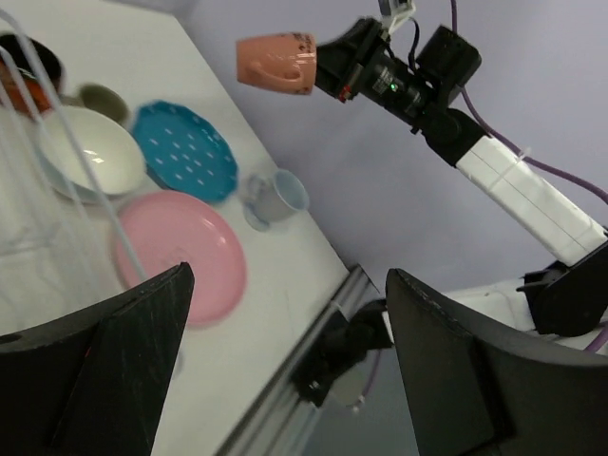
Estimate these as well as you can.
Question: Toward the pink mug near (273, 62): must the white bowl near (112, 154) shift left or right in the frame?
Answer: Right

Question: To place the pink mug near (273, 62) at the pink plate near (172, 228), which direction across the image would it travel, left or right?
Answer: Left

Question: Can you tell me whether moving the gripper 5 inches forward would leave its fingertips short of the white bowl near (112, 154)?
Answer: Yes

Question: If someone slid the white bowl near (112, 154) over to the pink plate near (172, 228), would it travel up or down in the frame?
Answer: Down

